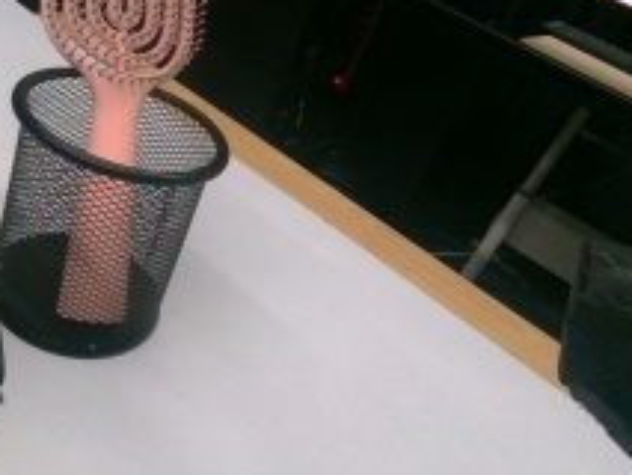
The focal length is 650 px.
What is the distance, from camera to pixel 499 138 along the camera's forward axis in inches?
77.18

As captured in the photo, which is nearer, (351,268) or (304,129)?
(351,268)

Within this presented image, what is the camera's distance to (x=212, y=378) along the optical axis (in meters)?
0.298

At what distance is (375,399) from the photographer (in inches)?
13.38

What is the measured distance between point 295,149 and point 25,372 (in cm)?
185.1

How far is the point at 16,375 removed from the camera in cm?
24.9

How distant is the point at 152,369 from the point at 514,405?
0.218 m

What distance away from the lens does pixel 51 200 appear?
232 mm

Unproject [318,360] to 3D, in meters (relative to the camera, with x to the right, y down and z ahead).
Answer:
(0.000, 0.065, 0.344)

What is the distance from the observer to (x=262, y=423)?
0.290 metres

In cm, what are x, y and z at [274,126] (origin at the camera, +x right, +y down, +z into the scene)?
(-12.4, -31.8, 183.6)

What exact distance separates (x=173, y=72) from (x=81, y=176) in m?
0.089

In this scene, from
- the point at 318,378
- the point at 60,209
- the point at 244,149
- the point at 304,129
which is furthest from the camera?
the point at 304,129

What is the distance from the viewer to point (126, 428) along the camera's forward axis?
0.254m

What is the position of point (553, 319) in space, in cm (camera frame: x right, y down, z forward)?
(69.1, 24.1, 202.4)

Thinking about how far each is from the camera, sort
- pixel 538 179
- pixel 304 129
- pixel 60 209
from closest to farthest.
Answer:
pixel 60 209
pixel 538 179
pixel 304 129

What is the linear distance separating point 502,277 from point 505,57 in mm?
1098

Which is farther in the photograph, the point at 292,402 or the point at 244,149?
the point at 244,149

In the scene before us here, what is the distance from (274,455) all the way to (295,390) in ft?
0.144

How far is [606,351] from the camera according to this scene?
3.54 inches

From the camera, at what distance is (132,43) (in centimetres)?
28.1

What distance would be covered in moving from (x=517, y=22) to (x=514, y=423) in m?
1.328

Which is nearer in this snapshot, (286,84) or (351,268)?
(351,268)
